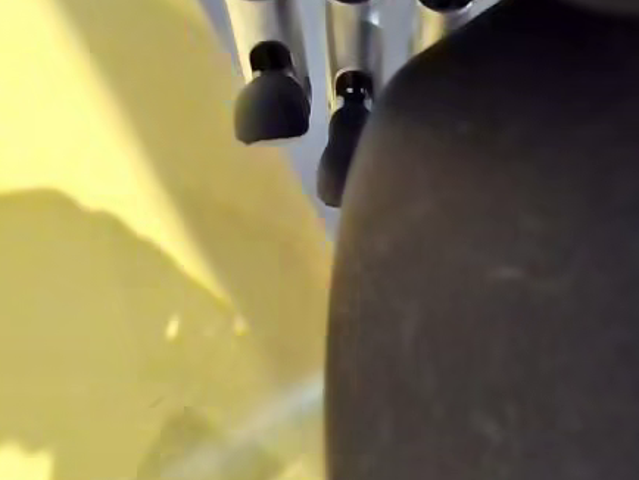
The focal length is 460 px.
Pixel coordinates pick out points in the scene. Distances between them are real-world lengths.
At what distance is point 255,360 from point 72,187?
91 millimetres

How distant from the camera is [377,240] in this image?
0.071m

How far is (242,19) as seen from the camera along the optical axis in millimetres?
110

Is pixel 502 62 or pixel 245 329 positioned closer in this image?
pixel 502 62

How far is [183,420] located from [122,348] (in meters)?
0.030

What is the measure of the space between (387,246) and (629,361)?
0.035 m

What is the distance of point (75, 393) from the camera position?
134 millimetres

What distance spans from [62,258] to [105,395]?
44 mm

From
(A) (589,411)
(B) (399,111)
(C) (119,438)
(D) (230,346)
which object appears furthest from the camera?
(D) (230,346)

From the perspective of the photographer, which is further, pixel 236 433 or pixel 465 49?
pixel 236 433

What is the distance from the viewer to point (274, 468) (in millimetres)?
175

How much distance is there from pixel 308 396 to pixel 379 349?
0.151 meters

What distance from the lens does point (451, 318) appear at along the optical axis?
0.059 metres

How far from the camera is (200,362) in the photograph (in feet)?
0.562

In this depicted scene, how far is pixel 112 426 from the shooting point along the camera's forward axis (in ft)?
0.448

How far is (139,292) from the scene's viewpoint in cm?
16.7

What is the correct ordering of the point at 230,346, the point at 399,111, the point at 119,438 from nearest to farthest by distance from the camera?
the point at 399,111 → the point at 119,438 → the point at 230,346

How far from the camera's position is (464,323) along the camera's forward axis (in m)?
0.057

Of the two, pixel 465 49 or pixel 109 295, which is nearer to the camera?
pixel 465 49

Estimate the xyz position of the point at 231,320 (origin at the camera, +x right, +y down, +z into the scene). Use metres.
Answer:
(-0.035, 0.033, 0.195)

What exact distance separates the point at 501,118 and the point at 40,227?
14.4cm

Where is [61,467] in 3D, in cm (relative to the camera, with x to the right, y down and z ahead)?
(-6.2, 5.6, 12.2)

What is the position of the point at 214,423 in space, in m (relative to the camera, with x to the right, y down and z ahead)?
(-0.035, 0.063, 0.164)
